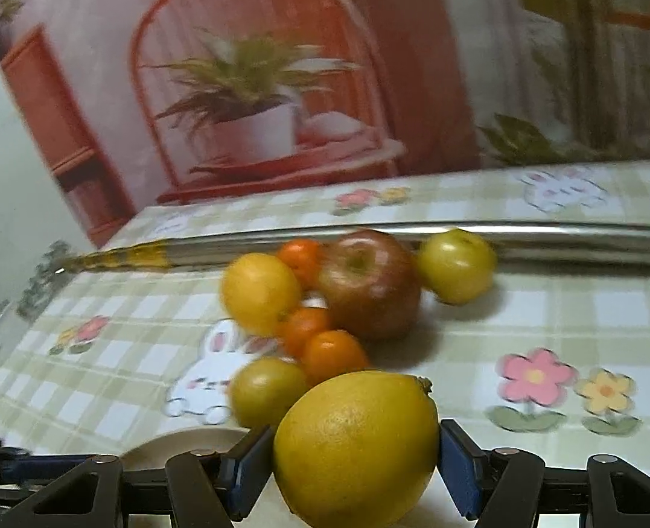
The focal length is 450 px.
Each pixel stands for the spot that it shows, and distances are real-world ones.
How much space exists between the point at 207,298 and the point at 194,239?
7.9 centimetres

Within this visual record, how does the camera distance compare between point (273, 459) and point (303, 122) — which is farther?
point (303, 122)

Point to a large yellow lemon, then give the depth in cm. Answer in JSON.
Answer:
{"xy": [355, 450], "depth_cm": 11.1}

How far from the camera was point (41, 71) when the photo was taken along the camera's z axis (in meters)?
0.698

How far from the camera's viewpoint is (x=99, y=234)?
92.5 centimetres

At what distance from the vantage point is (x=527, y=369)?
8.64 inches

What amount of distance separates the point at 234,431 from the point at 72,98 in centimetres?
78.8

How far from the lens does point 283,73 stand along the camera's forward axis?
0.626 meters

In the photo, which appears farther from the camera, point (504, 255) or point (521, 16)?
point (521, 16)

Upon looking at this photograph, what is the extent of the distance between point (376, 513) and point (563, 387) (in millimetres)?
143

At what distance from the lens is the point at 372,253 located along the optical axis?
0.828 ft

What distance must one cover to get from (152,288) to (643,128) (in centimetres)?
64.8

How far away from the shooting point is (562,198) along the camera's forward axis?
1.118 ft

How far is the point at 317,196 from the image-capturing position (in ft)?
1.620

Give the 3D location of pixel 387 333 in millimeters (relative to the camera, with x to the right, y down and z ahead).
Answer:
(35, 39, 251)

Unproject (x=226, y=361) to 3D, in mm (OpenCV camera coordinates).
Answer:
(-70, 68, 310)

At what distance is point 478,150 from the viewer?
0.615m

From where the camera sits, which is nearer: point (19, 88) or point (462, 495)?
point (462, 495)
